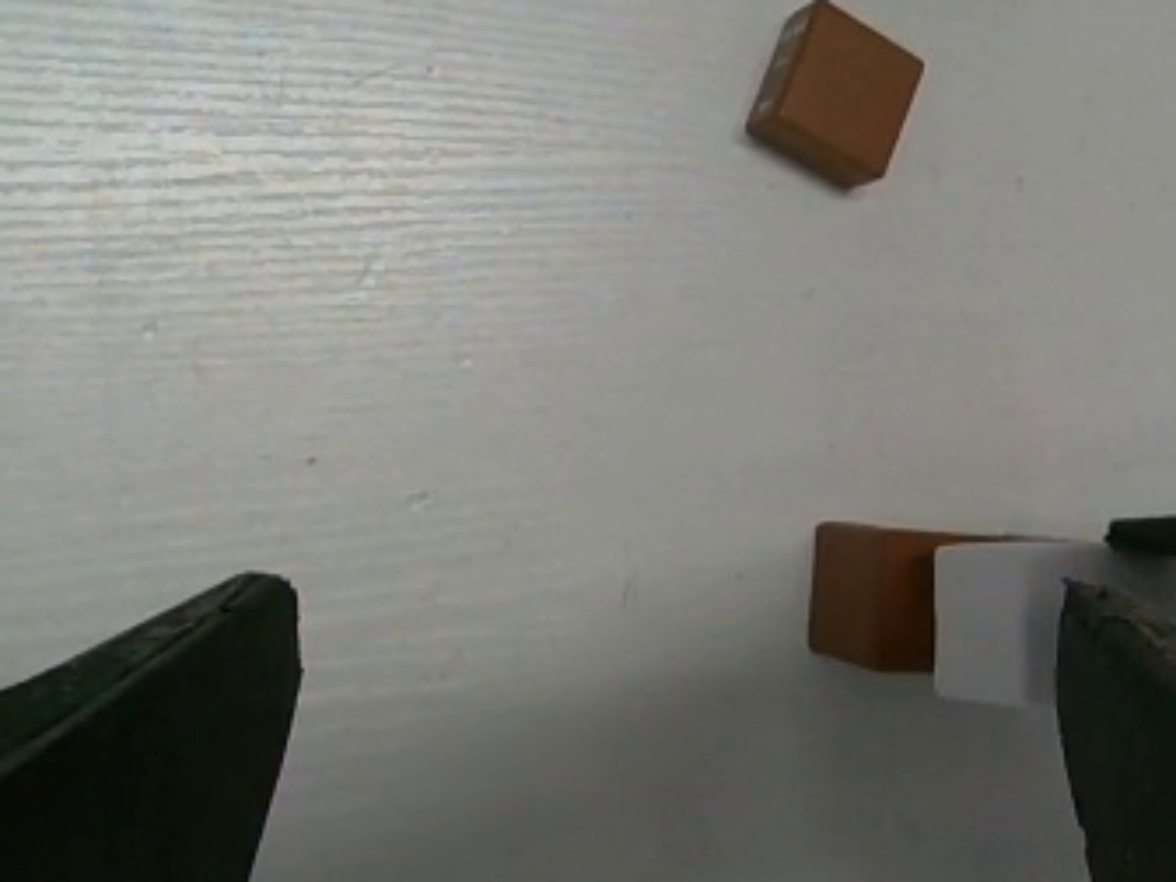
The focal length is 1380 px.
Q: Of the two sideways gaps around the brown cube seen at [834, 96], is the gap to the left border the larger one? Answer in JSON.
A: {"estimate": "yes"}
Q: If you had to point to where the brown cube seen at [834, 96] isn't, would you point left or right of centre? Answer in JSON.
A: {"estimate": "left"}
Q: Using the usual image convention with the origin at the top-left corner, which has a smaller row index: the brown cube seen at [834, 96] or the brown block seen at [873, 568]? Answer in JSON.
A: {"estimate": "the brown cube"}
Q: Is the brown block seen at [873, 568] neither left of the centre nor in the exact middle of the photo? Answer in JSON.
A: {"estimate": "yes"}
